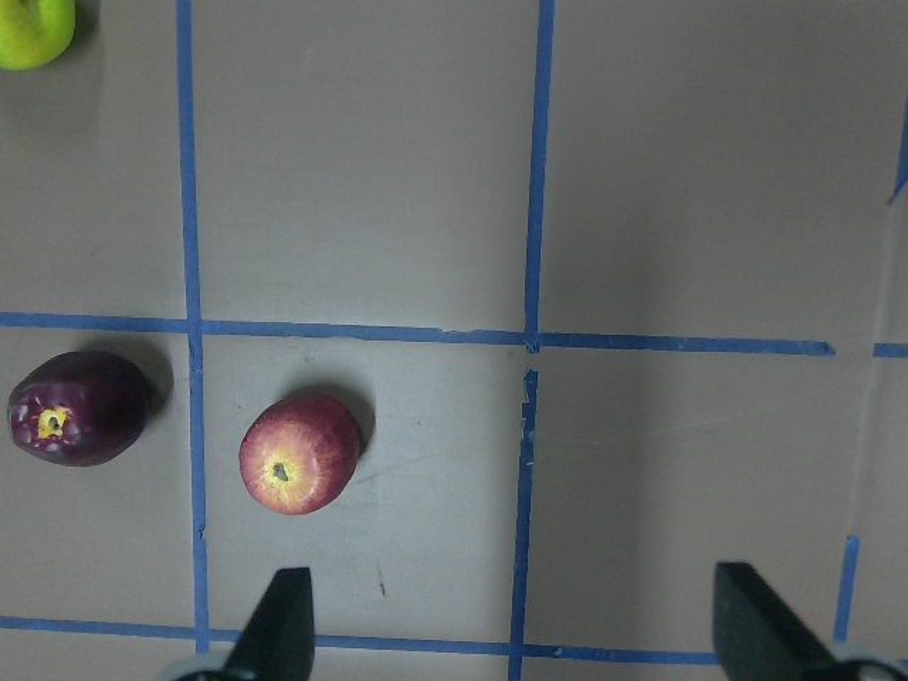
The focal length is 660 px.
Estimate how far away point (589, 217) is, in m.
0.448
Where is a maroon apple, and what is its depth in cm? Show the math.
Location: (73, 407)
Edge pixels: (82, 352), (82, 466)
Span in the image = 466 - 352 = 114 px
Actual span ≈ 7.4 cm
Depth = focal length · actual span / span in the image = 660 · 7.4 / 114 = 42.8 cm
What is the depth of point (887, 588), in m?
0.481
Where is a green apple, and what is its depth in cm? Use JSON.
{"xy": [33, 27], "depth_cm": 39.8}
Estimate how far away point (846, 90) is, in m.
0.430
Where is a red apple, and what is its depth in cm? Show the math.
Location: (298, 454)
Edge pixels: (255, 499), (346, 408)
Span in the image = √((346 - 255)² + (499 - 408)²) = 129 px
Actual span ≈ 8.3 cm
Depth = focal length · actual span / span in the image = 660 · 8.3 / 129 = 42.5 cm
